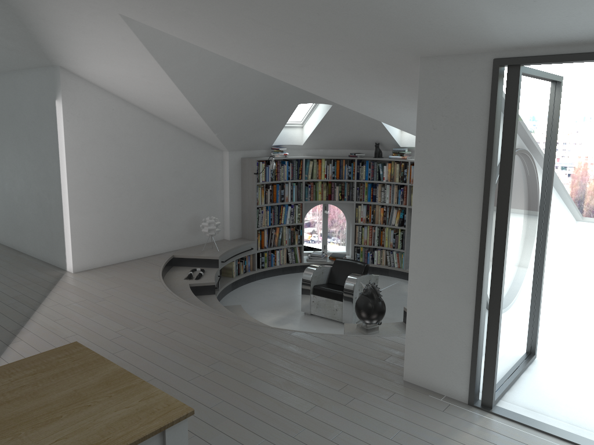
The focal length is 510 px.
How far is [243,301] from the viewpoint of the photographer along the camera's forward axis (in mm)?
7682

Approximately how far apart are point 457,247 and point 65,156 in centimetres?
499

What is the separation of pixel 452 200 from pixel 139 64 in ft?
11.8

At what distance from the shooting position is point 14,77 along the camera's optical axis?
23.3 feet

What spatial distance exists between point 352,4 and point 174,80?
2.95 metres

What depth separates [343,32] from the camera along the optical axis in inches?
141

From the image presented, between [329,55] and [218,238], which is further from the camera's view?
[218,238]

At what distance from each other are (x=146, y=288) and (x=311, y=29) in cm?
383

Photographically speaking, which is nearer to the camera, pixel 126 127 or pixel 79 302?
pixel 79 302

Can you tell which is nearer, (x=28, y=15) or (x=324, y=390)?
(x=324, y=390)

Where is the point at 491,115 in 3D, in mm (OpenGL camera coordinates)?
(1262, 594, -3333)

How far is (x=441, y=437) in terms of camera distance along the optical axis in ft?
10.8

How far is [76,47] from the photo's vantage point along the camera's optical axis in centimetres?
541

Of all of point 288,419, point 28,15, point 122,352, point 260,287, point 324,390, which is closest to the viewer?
point 288,419

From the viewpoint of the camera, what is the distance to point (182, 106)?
6.49 m

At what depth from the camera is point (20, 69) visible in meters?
6.91

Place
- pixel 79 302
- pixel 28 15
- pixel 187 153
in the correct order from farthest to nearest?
1. pixel 187 153
2. pixel 79 302
3. pixel 28 15

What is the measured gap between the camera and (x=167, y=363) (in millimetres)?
4267

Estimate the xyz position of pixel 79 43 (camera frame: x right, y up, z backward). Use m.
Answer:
(-2.24, 1.68, -5.28)

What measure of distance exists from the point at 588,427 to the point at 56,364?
131 inches

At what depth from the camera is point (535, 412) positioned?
11.8ft

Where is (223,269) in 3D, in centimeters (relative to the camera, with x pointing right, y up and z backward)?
(-118, -100, -830)

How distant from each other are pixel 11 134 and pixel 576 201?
723 inches
